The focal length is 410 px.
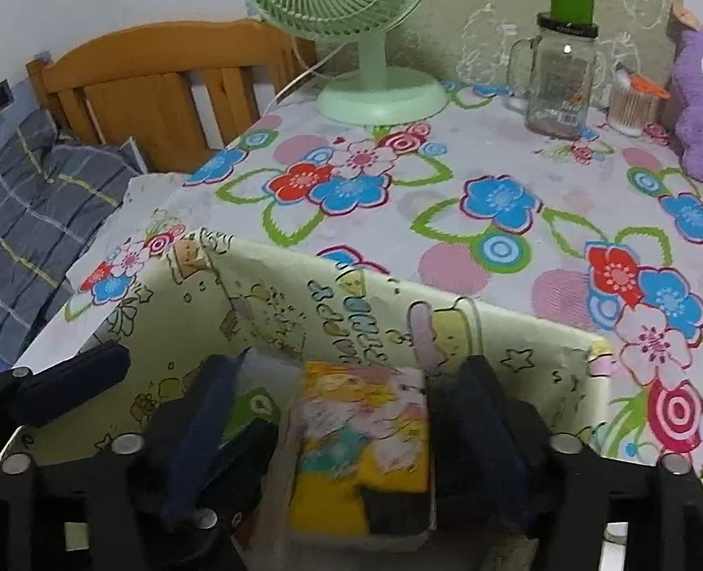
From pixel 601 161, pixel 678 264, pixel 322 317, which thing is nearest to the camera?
pixel 322 317

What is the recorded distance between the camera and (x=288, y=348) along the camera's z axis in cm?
21.9

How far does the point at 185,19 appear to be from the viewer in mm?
610

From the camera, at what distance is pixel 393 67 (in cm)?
54.0

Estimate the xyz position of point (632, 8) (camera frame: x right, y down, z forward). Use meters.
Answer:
(0.381, -0.361, 0.351)

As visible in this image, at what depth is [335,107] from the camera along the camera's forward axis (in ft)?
1.565

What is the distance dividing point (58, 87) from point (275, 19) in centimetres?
92.6

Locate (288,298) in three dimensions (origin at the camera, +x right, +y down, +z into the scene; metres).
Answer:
(-0.029, 0.006, 0.187)

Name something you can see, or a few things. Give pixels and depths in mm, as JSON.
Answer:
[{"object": "bag", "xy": [281, 307], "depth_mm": 195}, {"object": "yellow cartoon tissue pack", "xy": [362, 454], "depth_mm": 133}, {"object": "cotton-swab pot", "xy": [633, 110], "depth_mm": 392}]

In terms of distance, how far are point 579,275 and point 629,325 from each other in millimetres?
57

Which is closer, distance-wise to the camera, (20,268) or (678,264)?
(678,264)

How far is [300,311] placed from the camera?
0.190 meters

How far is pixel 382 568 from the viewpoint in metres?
0.158

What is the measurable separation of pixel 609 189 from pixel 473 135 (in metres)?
0.166

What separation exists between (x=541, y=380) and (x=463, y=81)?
1.748ft

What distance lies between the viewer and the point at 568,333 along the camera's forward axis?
0.135 meters

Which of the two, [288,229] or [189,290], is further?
[288,229]

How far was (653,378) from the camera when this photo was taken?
0.693 ft
